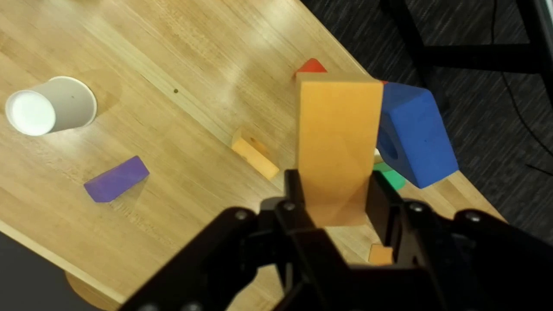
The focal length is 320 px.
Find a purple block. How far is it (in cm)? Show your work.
Location: (116, 179)
Opposite edges: (91, 196), (145, 165)
Apparent size = √((145 − 91)² + (196 − 165)²) = 62 px
Actual size ≈ 9.7 cm
Depth = focal length × actual size / apparent size = 320 × 9.7 / 62 = 50.1 cm
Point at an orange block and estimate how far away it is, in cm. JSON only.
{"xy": [339, 147], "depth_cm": 15.9}
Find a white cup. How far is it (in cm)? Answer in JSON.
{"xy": [52, 106], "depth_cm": 39.6}
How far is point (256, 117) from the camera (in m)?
0.508
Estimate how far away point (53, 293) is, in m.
1.638
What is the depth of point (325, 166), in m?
0.162
